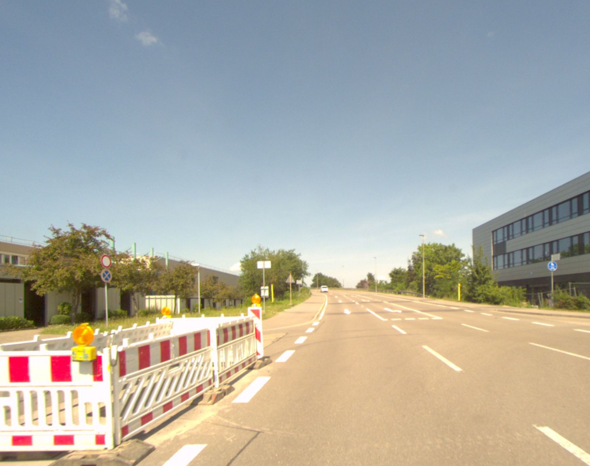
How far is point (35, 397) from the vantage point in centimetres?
363

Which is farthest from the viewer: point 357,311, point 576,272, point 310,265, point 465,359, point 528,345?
point 310,265

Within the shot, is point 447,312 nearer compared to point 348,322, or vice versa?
point 348,322

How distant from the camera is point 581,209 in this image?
36072 millimetres

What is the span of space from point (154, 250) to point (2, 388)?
53811 mm

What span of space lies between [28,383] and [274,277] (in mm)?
40195

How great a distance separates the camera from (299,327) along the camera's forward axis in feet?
55.0

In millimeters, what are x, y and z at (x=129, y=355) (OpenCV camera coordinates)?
(-2807, 2163, 6667)

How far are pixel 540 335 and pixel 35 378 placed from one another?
13.5m

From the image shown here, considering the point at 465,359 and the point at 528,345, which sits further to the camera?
the point at 528,345

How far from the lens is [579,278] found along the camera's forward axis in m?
35.0

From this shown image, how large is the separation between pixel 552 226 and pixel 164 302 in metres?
48.0

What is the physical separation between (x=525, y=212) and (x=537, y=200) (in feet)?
9.20

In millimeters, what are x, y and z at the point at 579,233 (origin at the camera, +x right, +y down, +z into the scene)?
(31196, -272, 35770)

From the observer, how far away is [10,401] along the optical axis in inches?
146

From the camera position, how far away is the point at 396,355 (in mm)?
8592

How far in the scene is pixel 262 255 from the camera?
164ft

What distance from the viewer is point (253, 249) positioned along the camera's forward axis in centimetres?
5036

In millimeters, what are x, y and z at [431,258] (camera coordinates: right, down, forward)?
(18116, 3295, 45755)

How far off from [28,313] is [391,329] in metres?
27.3

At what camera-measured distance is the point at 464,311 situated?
75.7 ft

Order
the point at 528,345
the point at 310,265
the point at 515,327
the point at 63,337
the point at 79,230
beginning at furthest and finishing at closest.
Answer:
the point at 310,265 → the point at 79,230 → the point at 63,337 → the point at 515,327 → the point at 528,345

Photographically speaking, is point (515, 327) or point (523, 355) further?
point (515, 327)
